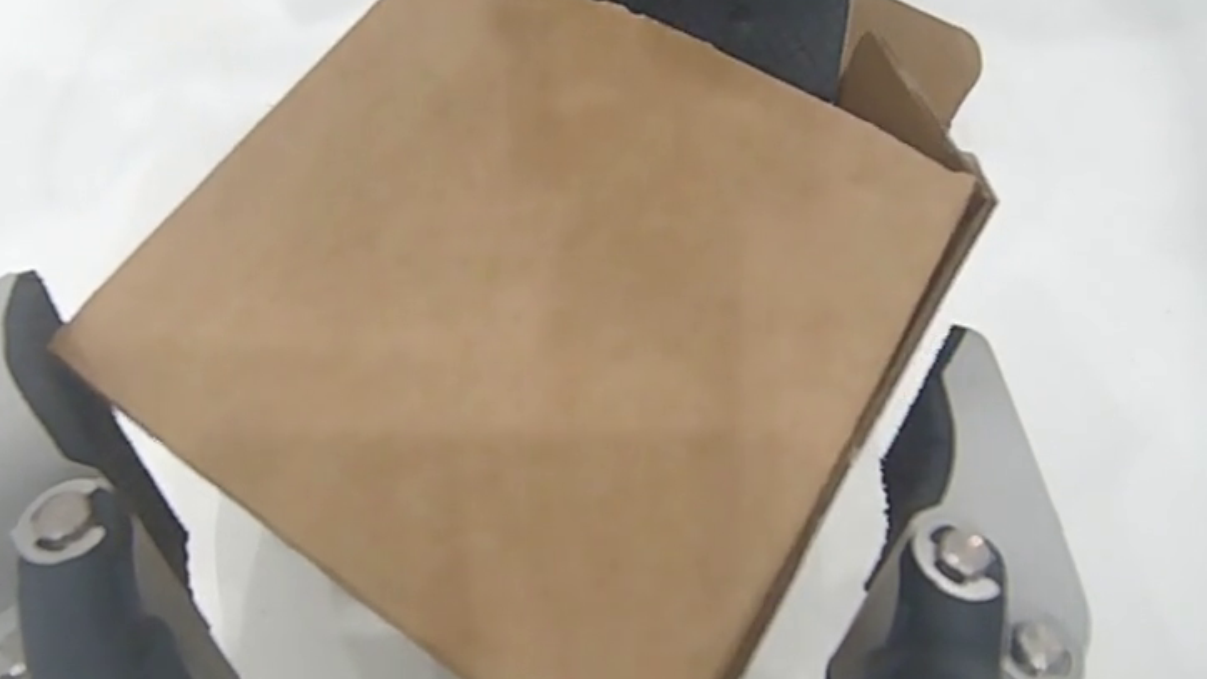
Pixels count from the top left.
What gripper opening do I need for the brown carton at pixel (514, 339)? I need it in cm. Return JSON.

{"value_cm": 8.4}

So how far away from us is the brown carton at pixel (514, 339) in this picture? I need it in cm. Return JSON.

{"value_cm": 9.4}

